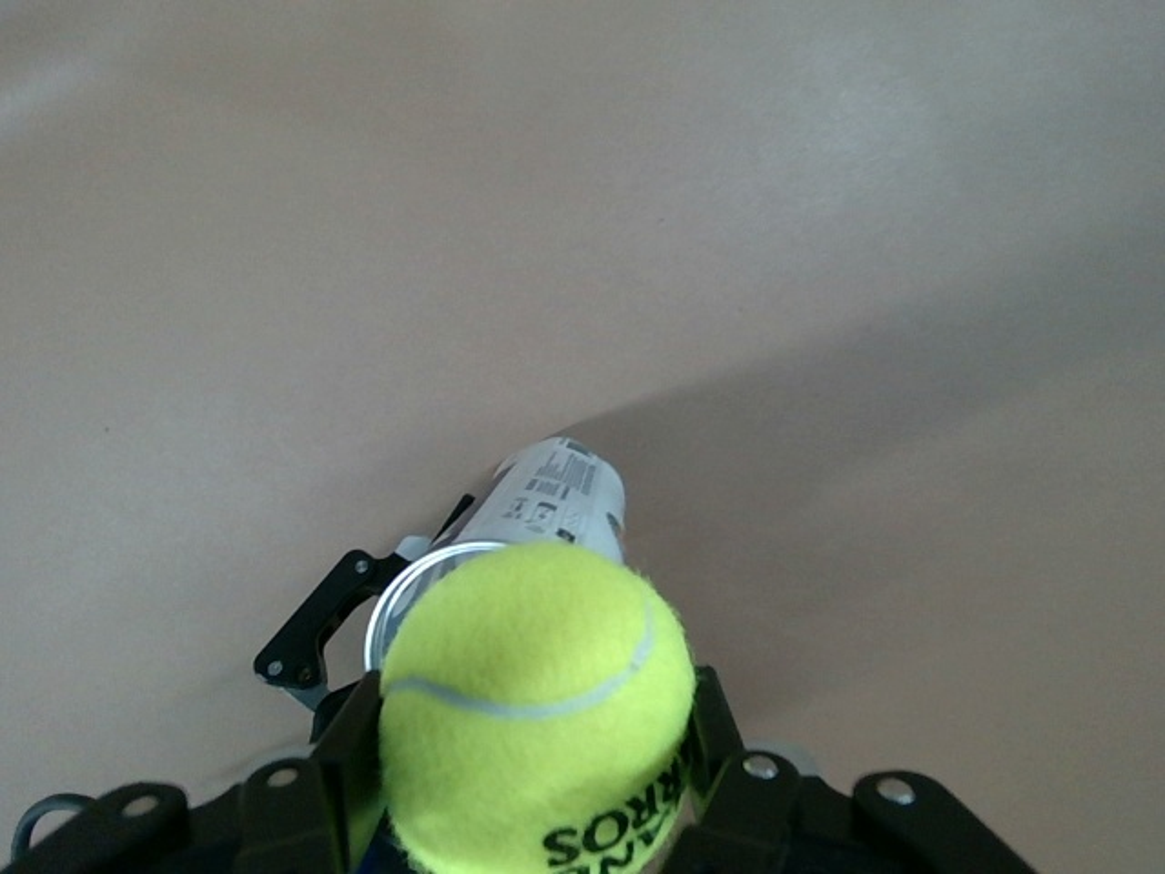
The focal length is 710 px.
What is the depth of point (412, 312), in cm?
39.3
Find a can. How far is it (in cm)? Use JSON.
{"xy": [552, 492], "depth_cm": 26.9}
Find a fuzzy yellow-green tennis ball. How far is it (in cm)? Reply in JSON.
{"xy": [539, 678], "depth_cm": 12.1}
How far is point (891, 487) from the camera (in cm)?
39.5
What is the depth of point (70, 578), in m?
0.433
